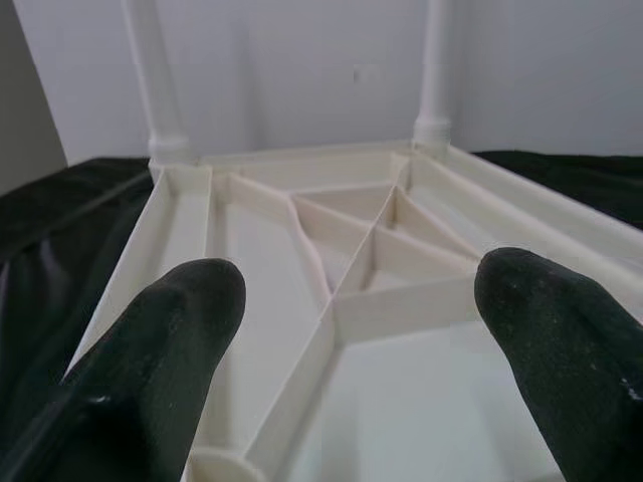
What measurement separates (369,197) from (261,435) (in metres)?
0.27

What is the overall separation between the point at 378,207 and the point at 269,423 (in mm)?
258

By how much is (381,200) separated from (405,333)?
7.13 inches

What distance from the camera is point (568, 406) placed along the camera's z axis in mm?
69

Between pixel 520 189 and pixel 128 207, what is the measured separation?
0.40 meters

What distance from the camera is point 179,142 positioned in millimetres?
461

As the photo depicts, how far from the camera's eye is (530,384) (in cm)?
8.0

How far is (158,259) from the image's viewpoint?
0.961 feet

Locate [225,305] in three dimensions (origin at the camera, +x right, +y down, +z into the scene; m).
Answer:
(-0.023, 0.015, 0.094)

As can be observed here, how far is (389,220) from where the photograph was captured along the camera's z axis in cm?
35.3

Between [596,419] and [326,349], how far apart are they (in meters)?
0.15

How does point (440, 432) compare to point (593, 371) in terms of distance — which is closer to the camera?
point (593, 371)

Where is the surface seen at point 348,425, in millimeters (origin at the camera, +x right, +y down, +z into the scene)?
(9, 74, 166)

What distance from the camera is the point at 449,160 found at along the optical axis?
19.41 inches

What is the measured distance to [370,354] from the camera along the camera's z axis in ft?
0.68

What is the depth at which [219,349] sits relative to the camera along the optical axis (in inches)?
3.67

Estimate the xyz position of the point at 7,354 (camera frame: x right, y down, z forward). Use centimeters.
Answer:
(-18.0, 6.3, 23.0)

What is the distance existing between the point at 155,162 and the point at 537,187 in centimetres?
39.4

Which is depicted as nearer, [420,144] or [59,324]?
[59,324]

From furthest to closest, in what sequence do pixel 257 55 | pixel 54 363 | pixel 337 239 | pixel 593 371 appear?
pixel 257 55 → pixel 337 239 → pixel 54 363 → pixel 593 371

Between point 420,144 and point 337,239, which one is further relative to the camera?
point 420,144

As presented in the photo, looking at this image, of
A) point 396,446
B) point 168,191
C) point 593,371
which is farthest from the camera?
point 168,191

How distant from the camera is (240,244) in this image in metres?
0.32
